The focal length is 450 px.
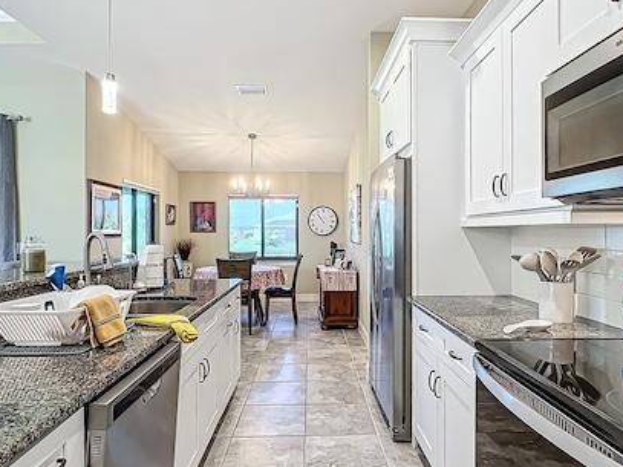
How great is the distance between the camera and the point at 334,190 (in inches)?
331

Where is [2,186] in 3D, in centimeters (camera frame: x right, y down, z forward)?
(-279, -43, 415)

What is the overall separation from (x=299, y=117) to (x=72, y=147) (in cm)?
262

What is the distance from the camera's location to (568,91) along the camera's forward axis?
4.52 ft

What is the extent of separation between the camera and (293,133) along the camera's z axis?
645 cm

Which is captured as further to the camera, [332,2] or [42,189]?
[42,189]

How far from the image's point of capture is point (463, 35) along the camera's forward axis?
7.58 feet

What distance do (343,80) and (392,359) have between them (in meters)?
3.02

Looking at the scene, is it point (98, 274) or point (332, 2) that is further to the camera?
point (332, 2)

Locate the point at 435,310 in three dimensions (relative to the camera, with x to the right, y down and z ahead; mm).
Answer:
(613, 377, 2193)

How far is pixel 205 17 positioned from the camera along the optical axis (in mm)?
3527

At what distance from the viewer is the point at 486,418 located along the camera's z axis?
1.43 m

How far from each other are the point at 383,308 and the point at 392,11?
2.18 m

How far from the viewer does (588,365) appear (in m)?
1.24

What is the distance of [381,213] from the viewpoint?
10.1 ft

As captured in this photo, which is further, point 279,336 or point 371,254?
point 279,336

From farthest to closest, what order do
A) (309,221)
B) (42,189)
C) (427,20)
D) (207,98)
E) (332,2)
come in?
(309,221)
(207,98)
(42,189)
(332,2)
(427,20)

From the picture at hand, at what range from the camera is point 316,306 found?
7771mm

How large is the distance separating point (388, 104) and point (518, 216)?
68.5 inches

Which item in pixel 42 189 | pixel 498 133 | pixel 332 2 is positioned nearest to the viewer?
pixel 498 133

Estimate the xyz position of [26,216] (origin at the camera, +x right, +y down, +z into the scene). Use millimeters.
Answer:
(-2674, -158, 4319)

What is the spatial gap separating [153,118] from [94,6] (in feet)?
8.02

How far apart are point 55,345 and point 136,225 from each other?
197 inches
